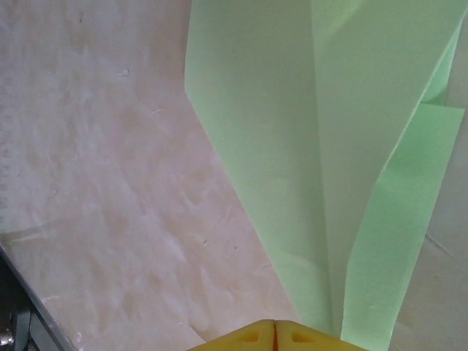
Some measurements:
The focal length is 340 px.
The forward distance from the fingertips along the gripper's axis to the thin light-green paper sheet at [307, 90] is 4 centimetres.
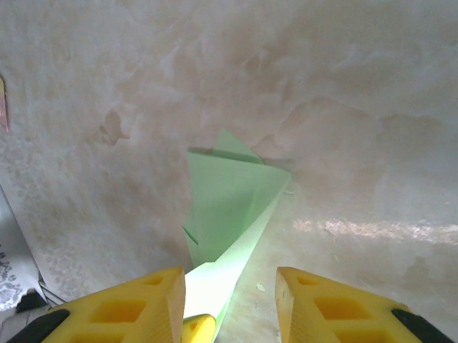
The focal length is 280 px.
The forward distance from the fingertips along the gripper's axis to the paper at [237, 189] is 9 centimetres.
